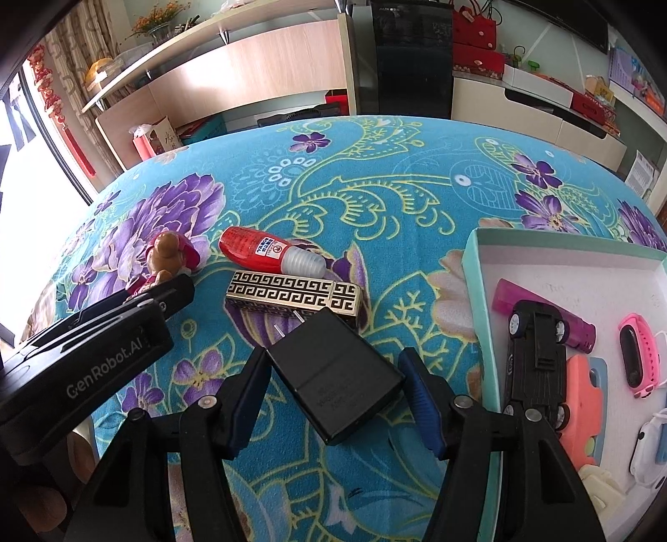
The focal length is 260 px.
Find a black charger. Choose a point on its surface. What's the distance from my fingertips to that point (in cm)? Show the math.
Where the fingertips would meet: at (334, 357), depth ≈ 12.9 cm
Black charger: at (338, 380), depth ≈ 9.6 cm
Ahead = object depth − fingertip depth = 9.6 − 12.9 = -3.3 cm
Right of the fingertips ≈ 0.1 cm
Down from the fingertips ≈ 0.0 cm
Straight-line distance = √(ahead² + right² + down²) = √((-3.3)² + 0.1² + 0.0²) = 3.3 cm
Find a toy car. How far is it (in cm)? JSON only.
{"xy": [538, 359], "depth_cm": 8.4}
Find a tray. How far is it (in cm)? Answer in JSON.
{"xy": [475, 292], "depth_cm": 11.7}
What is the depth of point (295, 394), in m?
0.095
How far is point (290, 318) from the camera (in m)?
0.146
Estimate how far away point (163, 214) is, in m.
0.226
